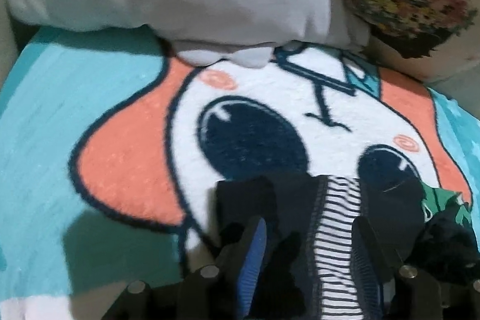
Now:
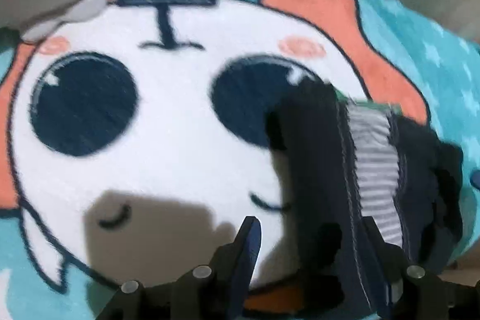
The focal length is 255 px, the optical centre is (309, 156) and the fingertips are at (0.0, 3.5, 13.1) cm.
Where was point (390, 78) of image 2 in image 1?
[452, 171]
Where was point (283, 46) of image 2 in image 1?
[397, 140]
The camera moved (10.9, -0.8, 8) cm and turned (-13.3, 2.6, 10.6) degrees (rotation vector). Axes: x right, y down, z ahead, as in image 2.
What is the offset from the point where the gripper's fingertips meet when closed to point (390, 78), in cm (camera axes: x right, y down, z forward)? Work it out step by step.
Match in image 1: (452, 171)
Lens distortion: too large to triangulate
Depth by eye ≈ 28.6 cm
Right of the camera ≈ 9.8 cm
Down from the camera ≈ -9.4 cm
From the fingertips = (right, down, depth) - fingertips = (9.8, -9.4, 28.6) - (0.0, 3.5, 13.1) = (9.8, -12.9, 15.5) cm
Would closing now pinch that exact spot? no
